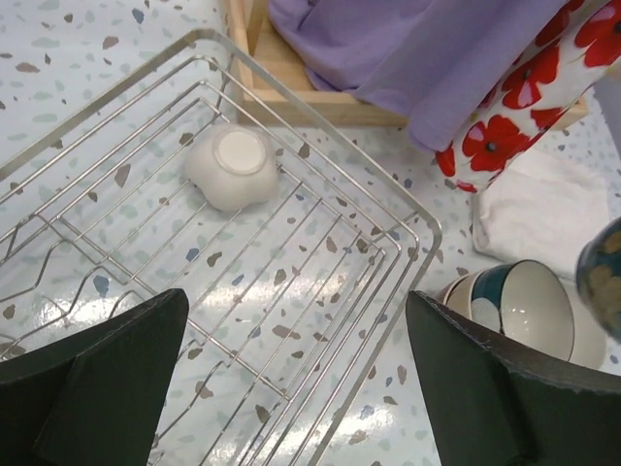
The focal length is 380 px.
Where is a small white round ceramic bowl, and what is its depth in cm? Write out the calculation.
Position in the image: (231, 162)
Opposite edges: (190, 179), (274, 152)
Size in the image = sqrt((274 - 190)**2 + (179 - 152)**2) = 88 px
True size ~ 9.0 cm
Depth = focal length * true size / size in the image = 380 * 9.0 / 88 = 38.9 cm
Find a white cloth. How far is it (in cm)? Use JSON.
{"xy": [544, 208], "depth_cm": 56.0}
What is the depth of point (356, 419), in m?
0.40
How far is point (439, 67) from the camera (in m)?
0.32
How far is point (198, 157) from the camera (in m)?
0.37
